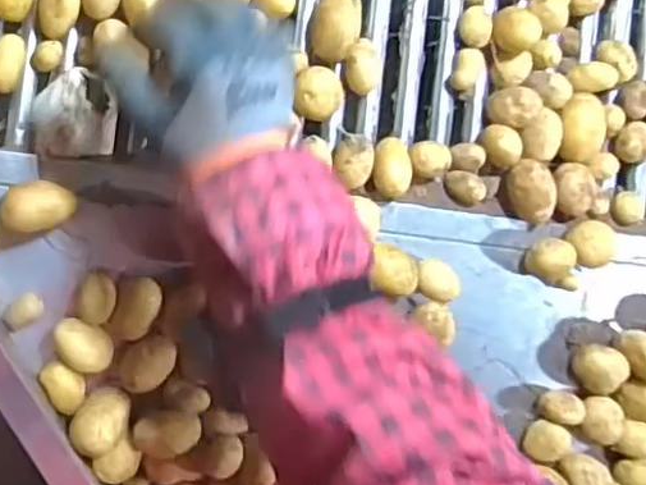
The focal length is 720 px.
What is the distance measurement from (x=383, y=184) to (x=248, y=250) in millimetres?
215

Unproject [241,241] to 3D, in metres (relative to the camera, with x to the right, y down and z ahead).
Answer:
(-0.047, -0.001, 0.407)

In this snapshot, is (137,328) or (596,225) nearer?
(137,328)

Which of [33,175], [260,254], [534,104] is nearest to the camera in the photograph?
[260,254]

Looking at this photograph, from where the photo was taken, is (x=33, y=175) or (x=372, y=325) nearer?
(x=372, y=325)

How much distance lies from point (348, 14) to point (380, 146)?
10.9 centimetres

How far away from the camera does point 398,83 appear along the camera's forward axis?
0.62m

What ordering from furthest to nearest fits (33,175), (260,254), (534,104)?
(534,104), (33,175), (260,254)

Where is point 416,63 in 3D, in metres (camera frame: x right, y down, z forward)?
(0.074, -0.151, 0.620)

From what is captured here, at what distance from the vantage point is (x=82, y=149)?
0.53 meters

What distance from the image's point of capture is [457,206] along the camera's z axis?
25.27 inches

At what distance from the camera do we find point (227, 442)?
548 mm

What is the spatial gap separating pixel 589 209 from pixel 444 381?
30.8 cm

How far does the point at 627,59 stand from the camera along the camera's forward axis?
0.66 metres

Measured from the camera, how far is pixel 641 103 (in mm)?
672

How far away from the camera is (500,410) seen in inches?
26.92

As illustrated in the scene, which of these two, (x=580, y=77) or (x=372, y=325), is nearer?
(x=372, y=325)

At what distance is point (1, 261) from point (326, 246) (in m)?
0.26

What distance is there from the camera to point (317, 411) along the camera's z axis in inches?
15.01

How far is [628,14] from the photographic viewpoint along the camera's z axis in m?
0.68

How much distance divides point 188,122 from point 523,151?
32.7cm

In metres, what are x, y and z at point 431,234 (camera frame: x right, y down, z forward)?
(0.083, -0.010, 0.635)

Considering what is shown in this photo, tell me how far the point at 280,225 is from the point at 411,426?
11.6cm
